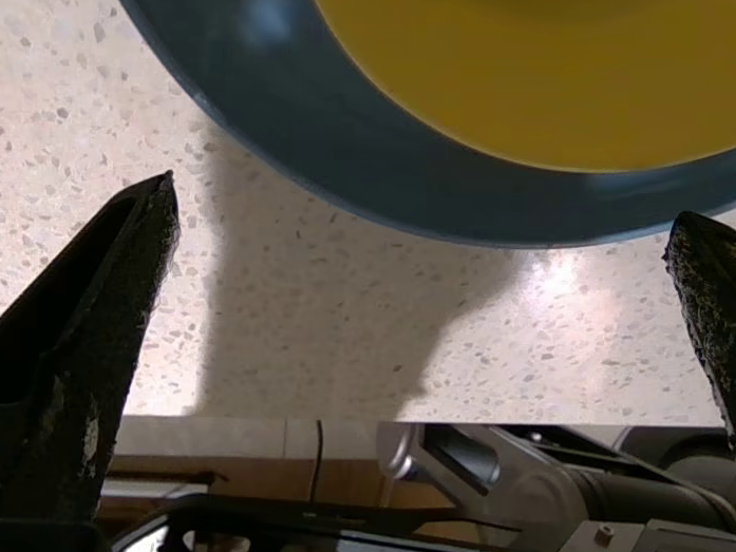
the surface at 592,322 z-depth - 10.4 in.
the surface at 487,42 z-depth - 6.3 in.
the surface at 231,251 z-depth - 8.9 in.
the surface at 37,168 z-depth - 7.8 in.
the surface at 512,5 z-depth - 6.4 in.
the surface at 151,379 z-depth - 9.9 in.
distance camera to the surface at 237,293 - 9.4 in.
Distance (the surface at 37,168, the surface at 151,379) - 3.5 in.
